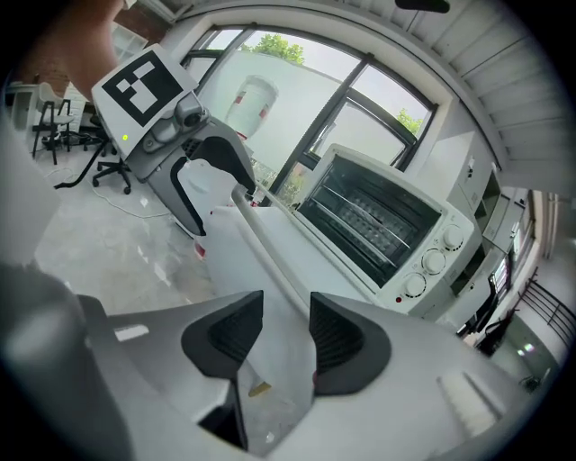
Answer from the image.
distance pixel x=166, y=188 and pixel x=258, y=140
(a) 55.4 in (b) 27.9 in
a
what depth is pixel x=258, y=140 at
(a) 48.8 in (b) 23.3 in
a
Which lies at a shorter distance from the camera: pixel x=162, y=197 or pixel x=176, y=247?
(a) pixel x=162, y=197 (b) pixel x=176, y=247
a
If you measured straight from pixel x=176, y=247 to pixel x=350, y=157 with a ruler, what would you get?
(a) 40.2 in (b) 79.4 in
a
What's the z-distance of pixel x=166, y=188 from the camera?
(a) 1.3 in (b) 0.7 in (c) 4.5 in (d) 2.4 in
c
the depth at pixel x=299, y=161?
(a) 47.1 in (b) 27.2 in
a
